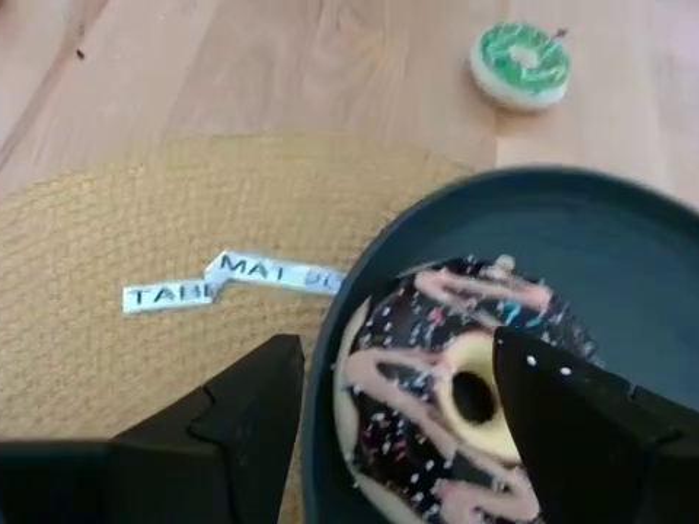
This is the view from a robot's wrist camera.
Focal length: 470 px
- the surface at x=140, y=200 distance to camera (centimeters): 17.1
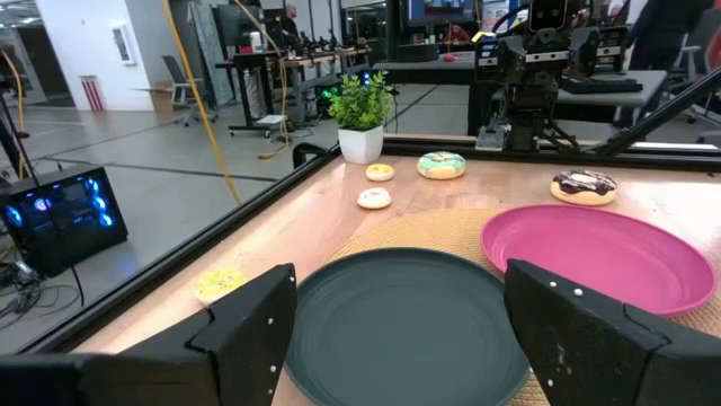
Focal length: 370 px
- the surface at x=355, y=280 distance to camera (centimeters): 35.5
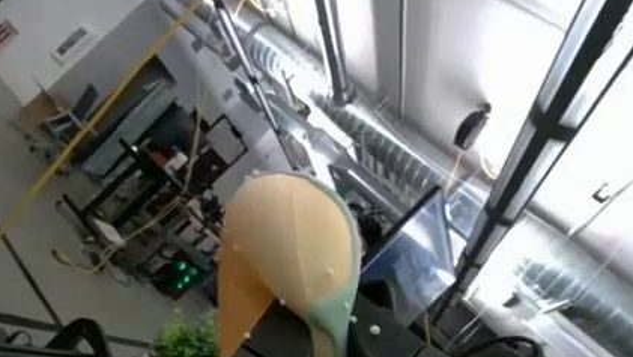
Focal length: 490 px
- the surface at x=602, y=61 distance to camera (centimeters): 178.1
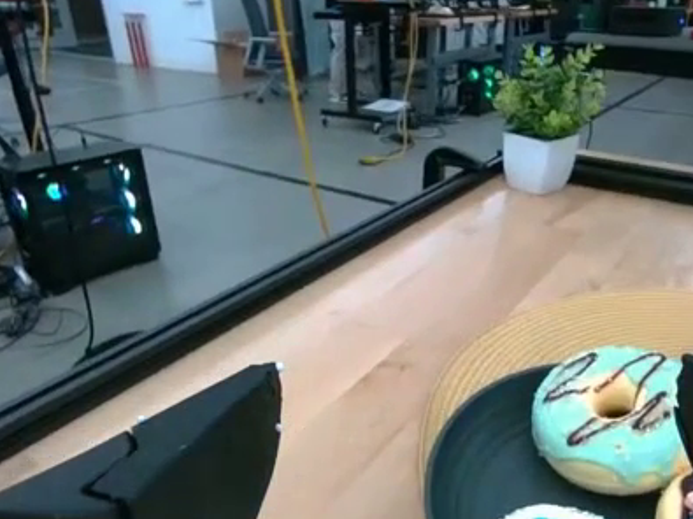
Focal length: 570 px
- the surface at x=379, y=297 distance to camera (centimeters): 45.6
